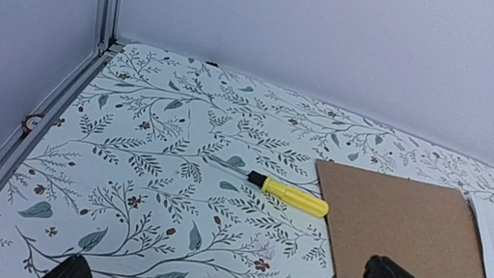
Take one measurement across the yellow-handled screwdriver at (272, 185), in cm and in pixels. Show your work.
Real size ≈ 15.2 cm
Edges: (209, 156), (327, 211)
Apparent size = √((327 - 209)² + (211 - 156)²) = 130 px
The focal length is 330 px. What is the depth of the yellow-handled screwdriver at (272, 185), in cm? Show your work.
Distance from the camera = focal length × real size / apparent size = 330 × 15.2 / 130 = 38.6 cm
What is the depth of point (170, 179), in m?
0.343
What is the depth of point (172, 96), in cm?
45.8
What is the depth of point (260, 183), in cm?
36.1
